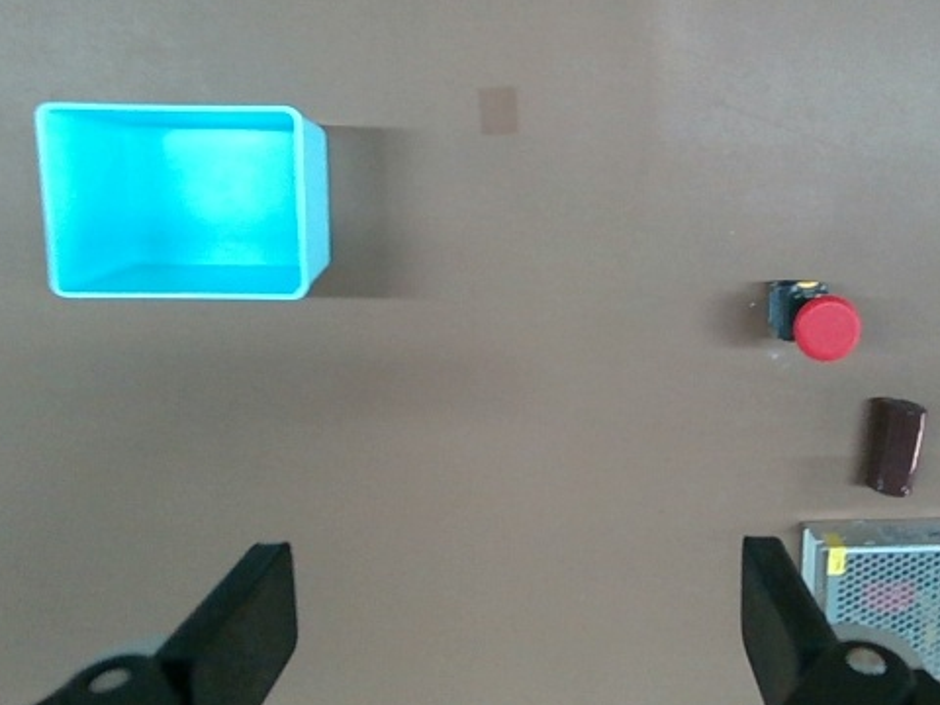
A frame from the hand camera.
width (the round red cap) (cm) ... 4
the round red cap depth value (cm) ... 43
